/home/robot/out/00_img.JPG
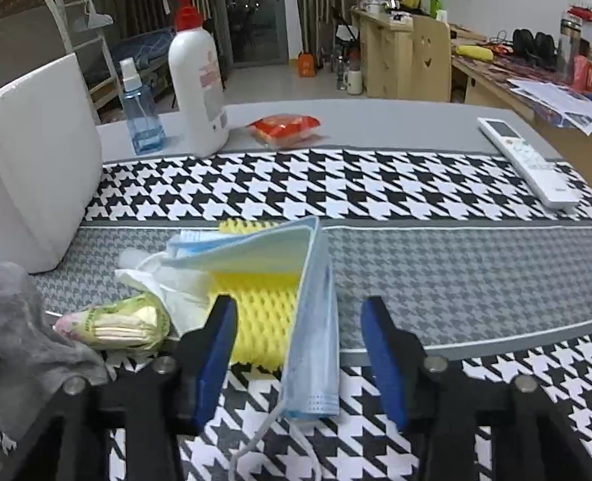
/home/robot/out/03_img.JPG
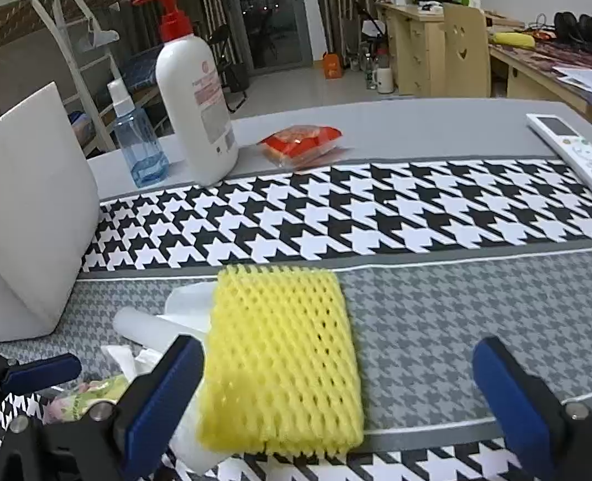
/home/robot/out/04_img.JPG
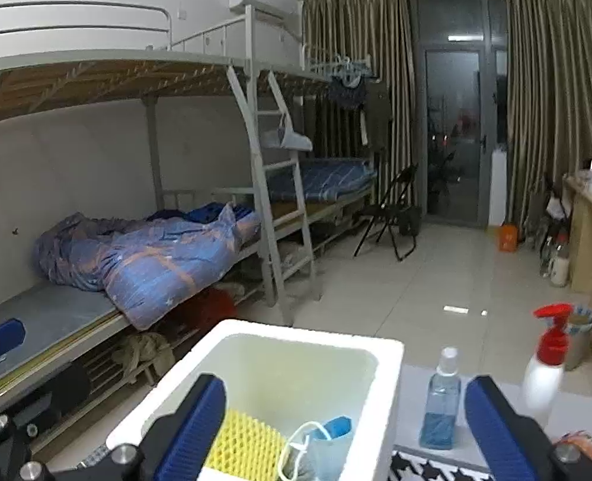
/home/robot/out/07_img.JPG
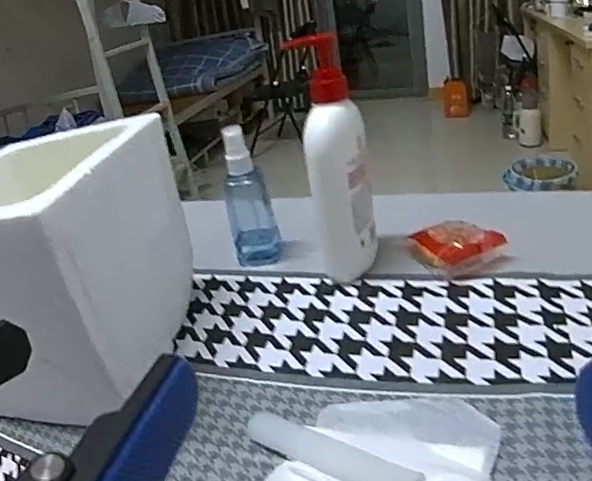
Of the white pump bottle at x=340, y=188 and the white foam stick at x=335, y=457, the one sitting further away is the white pump bottle.
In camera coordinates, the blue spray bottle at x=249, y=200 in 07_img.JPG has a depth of 449 mm.
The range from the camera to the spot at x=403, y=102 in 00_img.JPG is 440 mm.
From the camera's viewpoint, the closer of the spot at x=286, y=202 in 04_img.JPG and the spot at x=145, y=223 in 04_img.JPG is the spot at x=145, y=223 in 04_img.JPG.
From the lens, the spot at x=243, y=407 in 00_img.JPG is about 154 mm away.
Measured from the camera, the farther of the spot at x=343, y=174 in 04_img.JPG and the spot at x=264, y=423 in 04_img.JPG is the spot at x=343, y=174 in 04_img.JPG.
